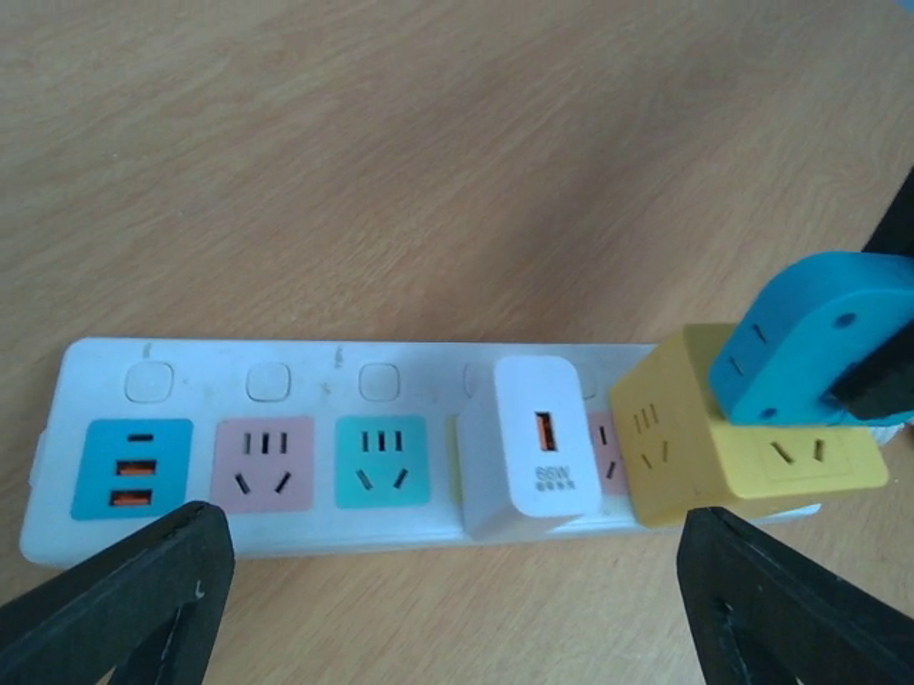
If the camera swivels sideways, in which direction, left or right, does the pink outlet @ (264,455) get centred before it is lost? left
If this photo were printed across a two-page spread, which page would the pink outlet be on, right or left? left
